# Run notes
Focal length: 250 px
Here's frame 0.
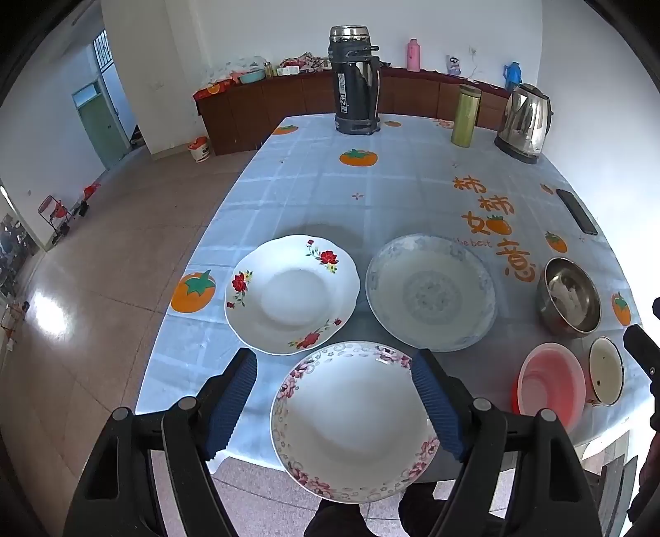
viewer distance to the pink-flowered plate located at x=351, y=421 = 9.7 inches
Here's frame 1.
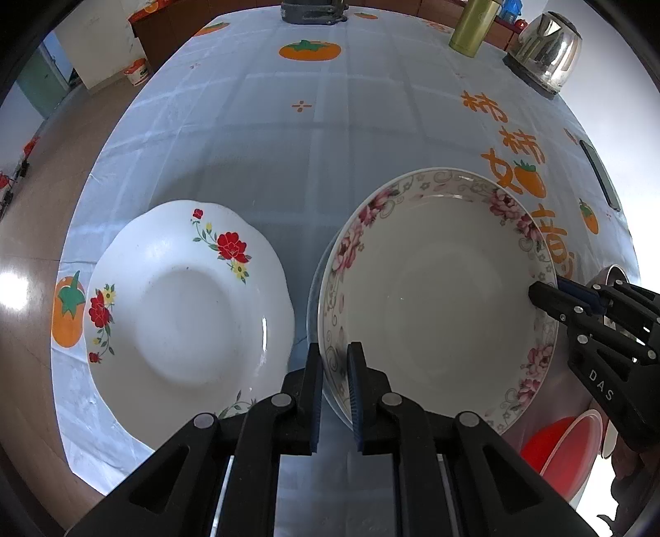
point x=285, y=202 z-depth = 7.3 inches
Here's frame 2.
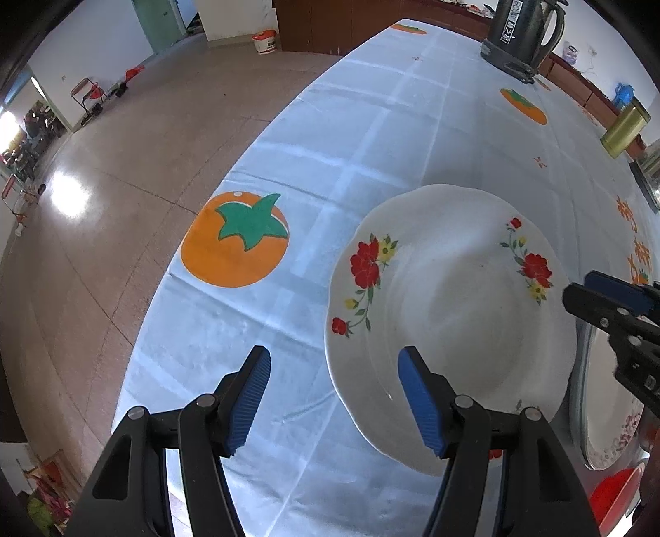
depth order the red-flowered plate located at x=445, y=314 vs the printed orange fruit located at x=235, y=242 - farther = The printed orange fruit
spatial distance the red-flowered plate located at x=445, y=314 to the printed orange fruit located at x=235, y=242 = 6.0 inches
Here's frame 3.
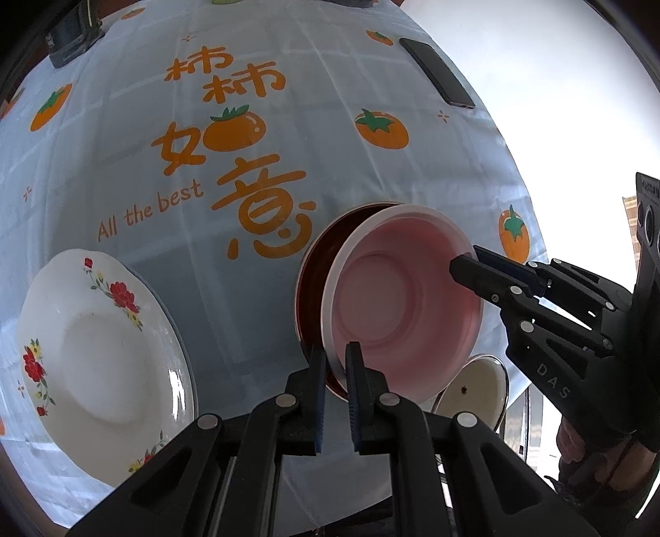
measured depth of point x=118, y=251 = 5.7 inches
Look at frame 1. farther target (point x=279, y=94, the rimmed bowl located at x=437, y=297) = Point x=279, y=94
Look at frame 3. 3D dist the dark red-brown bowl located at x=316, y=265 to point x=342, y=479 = 7.7 inches
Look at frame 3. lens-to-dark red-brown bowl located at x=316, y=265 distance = 5.4 inches
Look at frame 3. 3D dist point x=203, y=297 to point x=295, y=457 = 5.9 inches
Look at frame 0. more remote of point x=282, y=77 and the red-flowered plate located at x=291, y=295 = Point x=282, y=77
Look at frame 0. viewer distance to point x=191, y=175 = 90.9 inches
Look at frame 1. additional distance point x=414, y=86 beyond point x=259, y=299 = 3.3 inches
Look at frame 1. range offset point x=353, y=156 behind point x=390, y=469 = 2.1 inches
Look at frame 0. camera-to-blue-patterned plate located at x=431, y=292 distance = 12.6 inches
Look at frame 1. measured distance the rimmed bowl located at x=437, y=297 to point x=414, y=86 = 10.7 inches
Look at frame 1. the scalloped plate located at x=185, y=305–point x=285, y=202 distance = 4.3 inches
